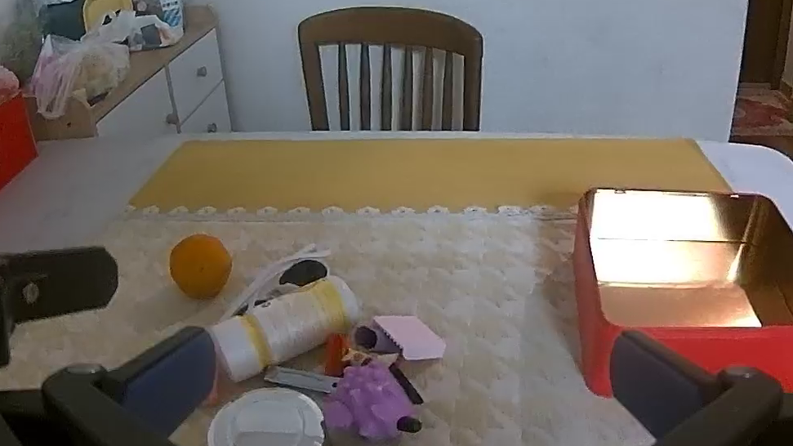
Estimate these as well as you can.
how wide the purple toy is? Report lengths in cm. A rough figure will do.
5 centimeters
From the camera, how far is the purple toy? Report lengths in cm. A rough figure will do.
35 centimeters
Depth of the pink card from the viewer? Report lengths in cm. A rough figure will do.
43 centimeters
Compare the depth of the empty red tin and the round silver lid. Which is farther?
the empty red tin
